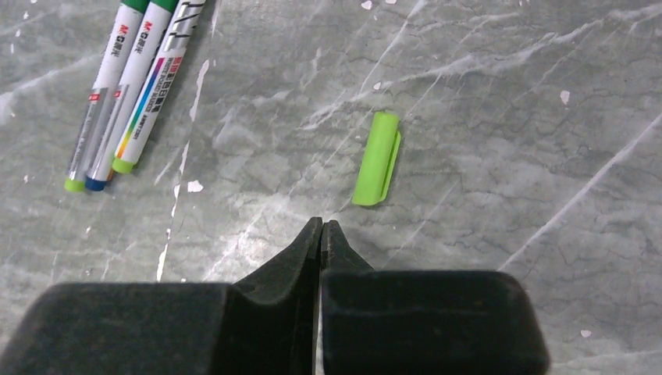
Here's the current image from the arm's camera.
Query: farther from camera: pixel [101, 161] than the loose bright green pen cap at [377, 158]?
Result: yep
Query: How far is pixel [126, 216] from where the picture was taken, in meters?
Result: About 0.186 meters.
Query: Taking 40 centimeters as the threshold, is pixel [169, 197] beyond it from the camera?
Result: nope
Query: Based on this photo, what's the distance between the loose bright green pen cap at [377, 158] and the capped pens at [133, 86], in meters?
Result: Close to 0.123 meters.
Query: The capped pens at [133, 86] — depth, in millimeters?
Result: 163 millimeters or so.
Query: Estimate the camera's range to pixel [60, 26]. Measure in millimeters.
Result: Somewhere near 175 millimeters.
